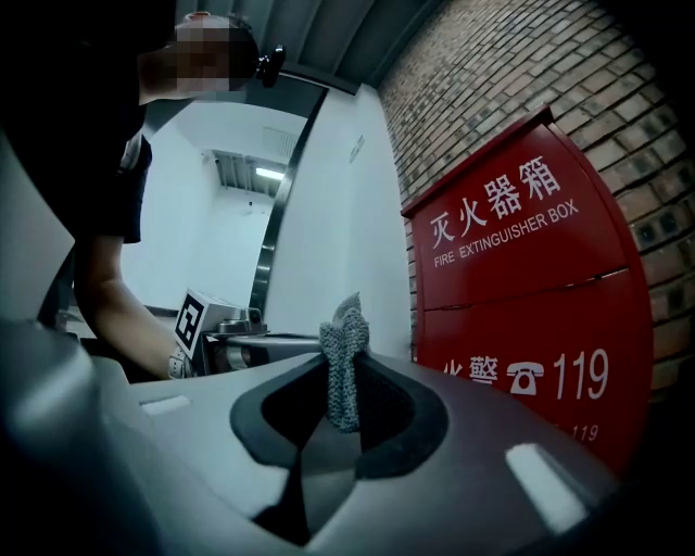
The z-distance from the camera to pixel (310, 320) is 55 centimeters.
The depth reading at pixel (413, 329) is 54 centimeters.
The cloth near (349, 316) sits 11 centimeters from the camera.
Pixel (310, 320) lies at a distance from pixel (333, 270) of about 20 centimeters.
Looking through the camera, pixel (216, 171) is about 263 centimeters away.
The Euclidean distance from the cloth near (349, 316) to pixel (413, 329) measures 52 centimeters.
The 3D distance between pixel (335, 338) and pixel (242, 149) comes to 325 centimeters.
